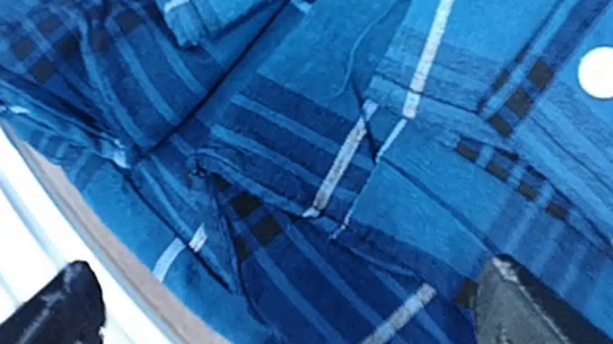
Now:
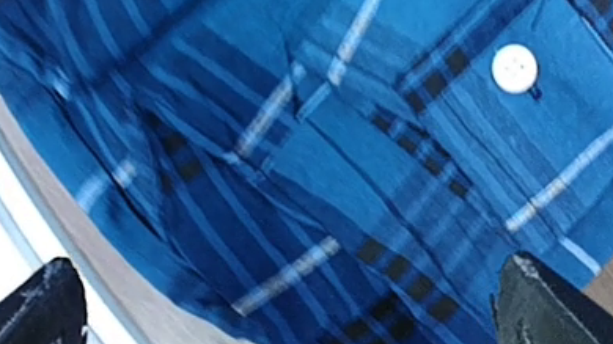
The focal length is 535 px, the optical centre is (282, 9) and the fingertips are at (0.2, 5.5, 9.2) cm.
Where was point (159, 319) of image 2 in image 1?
out of view
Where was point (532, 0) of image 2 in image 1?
out of view
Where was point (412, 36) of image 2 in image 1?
[488, 55]
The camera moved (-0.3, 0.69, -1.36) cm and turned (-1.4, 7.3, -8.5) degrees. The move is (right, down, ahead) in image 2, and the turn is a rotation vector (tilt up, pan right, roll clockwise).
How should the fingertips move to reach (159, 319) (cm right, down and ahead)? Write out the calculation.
Match in image 1: out of view, so can't triangulate
Depth by eye ≈ 14.8 cm
Right of the camera ≈ -3.9 cm
Down from the camera ≈ 9.9 cm
Offset = (right, down, depth) - fingertips = (-3.9, 9.9, 14.8) - (0.2, 5.5, 9.2) = (-4.1, 4.4, 5.6) cm
Between the fingers? no
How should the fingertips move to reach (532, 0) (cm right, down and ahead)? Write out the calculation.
Match in image 1: out of view, so can't triangulate
Depth by eye ≈ 13.6 cm
Right of the camera ≈ 6.9 cm
Down from the camera ≈ -0.2 cm
Offset = (right, down, depth) - fingertips = (6.9, -0.2, 13.6) - (0.2, 5.5, 9.2) = (6.7, -5.7, 4.4) cm
Between the fingers? no
